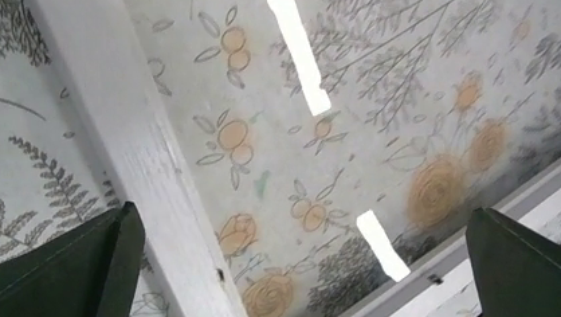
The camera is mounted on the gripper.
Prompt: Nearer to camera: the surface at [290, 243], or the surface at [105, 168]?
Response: surface at [105, 168]

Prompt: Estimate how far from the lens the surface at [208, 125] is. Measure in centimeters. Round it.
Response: 22

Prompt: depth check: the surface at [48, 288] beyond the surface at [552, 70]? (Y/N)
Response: N.

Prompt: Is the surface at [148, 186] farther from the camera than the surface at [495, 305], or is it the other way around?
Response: surface at [148, 186]

